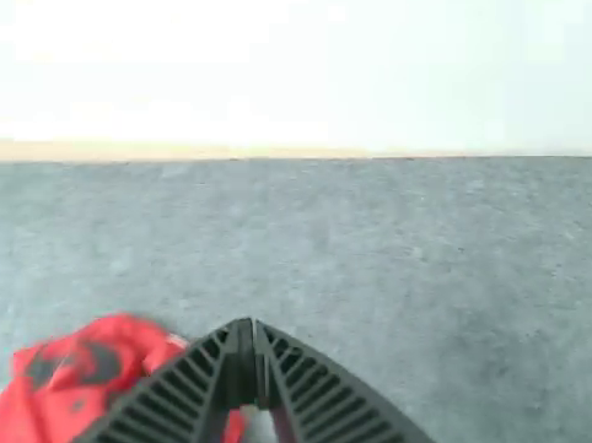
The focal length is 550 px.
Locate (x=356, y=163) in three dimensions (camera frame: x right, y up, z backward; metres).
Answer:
(0.054, 0.051, -0.495)

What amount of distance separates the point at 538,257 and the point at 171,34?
0.33 m

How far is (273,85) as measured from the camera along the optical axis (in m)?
0.46

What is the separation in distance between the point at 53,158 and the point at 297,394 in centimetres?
48.6

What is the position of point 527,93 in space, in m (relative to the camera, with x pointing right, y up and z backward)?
(0.182, 0.100, -0.445)

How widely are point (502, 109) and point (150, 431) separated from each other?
1.432 feet

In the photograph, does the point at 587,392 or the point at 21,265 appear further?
the point at 21,265

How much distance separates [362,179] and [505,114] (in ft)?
0.42

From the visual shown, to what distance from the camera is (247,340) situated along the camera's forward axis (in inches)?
4.86

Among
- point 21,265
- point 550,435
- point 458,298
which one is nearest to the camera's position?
point 550,435

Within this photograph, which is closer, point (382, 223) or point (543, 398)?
point (543, 398)

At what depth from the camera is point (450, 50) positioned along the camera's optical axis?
422 millimetres

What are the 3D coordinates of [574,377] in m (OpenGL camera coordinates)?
(0.188, -0.106, -0.376)

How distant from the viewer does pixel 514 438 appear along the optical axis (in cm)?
35.6

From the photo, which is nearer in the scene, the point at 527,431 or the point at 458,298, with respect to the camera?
the point at 527,431

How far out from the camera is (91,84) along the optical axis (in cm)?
47.9

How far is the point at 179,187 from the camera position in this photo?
49.4 cm

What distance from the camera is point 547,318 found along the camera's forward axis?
15.82 inches

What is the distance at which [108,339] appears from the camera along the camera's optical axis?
0.37 m

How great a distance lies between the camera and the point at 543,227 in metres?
0.45

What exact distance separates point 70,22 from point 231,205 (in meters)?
0.19

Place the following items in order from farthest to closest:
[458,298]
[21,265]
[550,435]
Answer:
[21,265], [458,298], [550,435]

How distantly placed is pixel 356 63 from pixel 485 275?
192 mm
